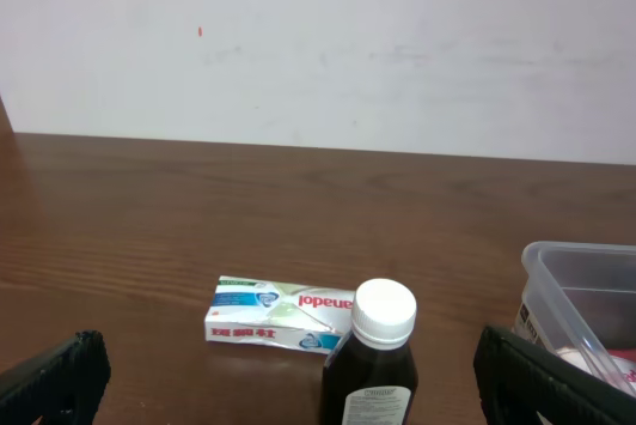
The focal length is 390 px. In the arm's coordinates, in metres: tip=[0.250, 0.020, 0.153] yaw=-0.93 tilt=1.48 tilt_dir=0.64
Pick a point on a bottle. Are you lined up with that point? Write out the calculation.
Bottle: pixel (372, 365)
Spot straight below the gripper: below the image
Offset right in the image ≈ 0.047 m
Offset up in the image ≈ 0.060 m
Image right, in the arm's axes = (cos(yaw), sin(yaw)) = (cos(-0.93), sin(-0.93)) = (0.598, -0.802)
Image up, in the arm's axes = (-sin(yaw), cos(yaw)) = (0.802, 0.598)
Move = offset right × image right + offset up × image up = 0.047 × (0.598, -0.802) + 0.060 × (0.802, 0.598) = (0.076, -0.002) m
New position = tip + move = (0.250, 0.020) + (0.076, -0.002) = (0.326, 0.018) m
Length of the move = √(0.076² + (-0.002)²) = 0.076 m
Lined up (within 0.02 m)? 0.076 ≥ 0.02, so no
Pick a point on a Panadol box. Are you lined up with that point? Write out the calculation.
Panadol box: pixel (280, 316)
Spot straight below the gripper: below the image
Offset right in the image ≈ 0.002 m
Offset up in the image ≈ 0.137 m
Image right, in the arm's axes = (cos(yaw), sin(yaw)) = (cos(-0.93), sin(-0.93)) = (0.598, -0.802)
Image up, in the arm's axes = (-sin(yaw), cos(yaw)) = (0.802, 0.598)
Move = offset right × image right + offset up × image up = 0.002 × (0.598, -0.802) + 0.137 × (0.802, 0.598) = (0.111, 0.080) m
New position = tip + move = (0.250, 0.020) + (0.111, 0.080) = (0.361, 0.100) m
Length of the move = √(0.111² + 0.080²) = 0.137 m
Lined up (within 0.02 m)? 0.137 ≥ 0.02, so no
